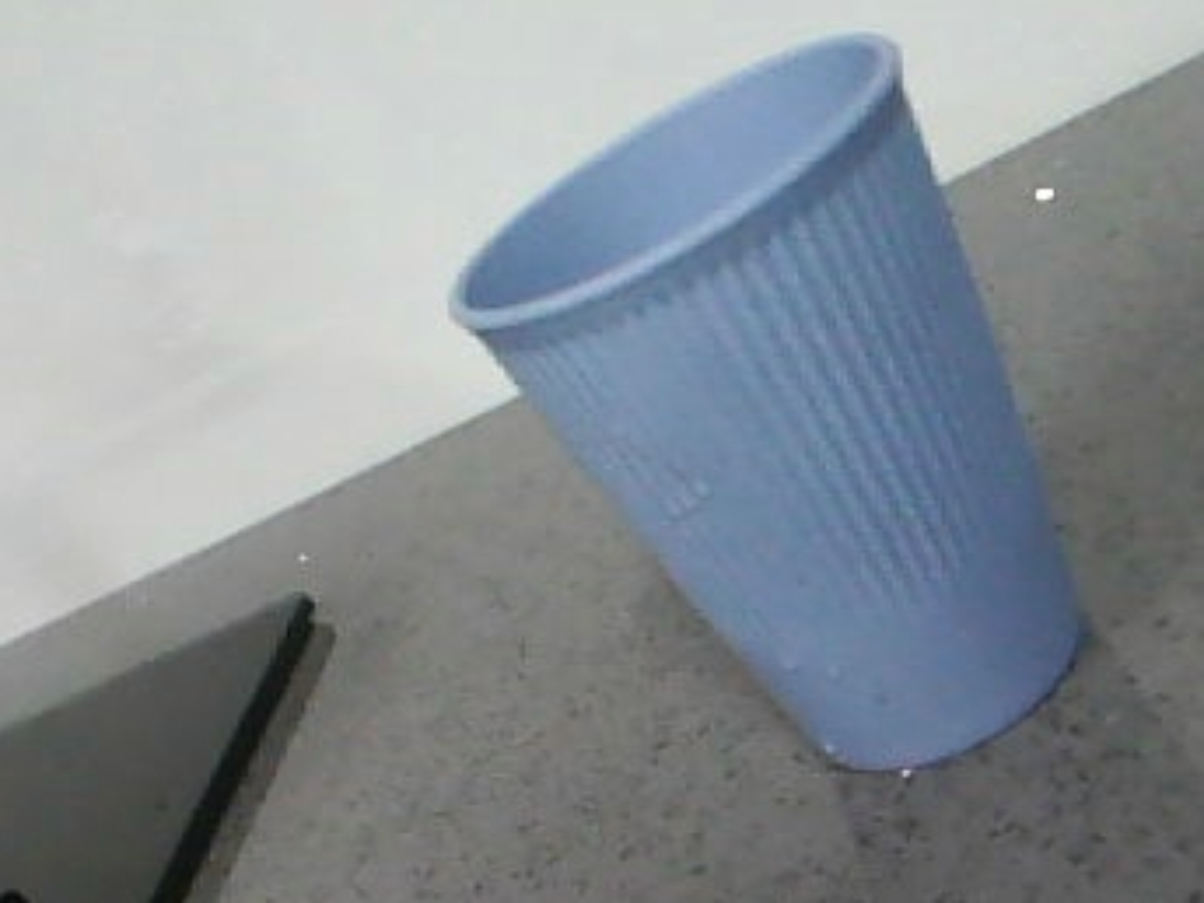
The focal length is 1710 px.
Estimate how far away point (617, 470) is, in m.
0.272
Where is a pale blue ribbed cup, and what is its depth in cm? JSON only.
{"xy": [740, 320], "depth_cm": 24.5}
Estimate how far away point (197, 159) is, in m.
0.569
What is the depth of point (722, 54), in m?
0.545
